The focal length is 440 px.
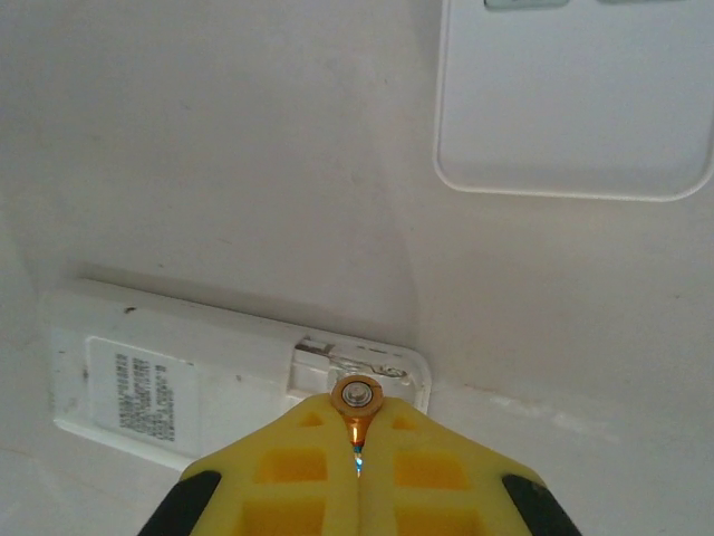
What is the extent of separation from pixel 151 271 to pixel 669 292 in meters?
0.15

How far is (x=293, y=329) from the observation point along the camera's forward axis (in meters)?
0.12

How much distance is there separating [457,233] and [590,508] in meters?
0.08

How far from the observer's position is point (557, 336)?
112 millimetres

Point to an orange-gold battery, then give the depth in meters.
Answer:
(357,394), 0.086 meters

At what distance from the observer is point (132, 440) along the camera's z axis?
0.14m

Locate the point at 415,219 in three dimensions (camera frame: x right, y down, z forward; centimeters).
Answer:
(1.6, -1.3, 11.6)

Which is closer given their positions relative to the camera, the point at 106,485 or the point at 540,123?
the point at 540,123

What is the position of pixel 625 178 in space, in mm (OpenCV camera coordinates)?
(54, -18, 87)

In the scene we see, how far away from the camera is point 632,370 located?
0.11m

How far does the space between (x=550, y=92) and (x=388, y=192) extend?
45mm

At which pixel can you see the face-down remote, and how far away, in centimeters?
[167,380], 12.9 centimeters

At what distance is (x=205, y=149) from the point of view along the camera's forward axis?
130mm

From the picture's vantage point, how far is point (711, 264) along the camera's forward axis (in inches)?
3.90

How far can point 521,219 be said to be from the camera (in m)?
0.11

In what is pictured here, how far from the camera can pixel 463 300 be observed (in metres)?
0.12

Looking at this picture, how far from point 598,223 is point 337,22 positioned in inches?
3.24

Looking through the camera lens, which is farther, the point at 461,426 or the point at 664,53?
the point at 461,426

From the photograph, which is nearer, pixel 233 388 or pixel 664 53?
pixel 664 53
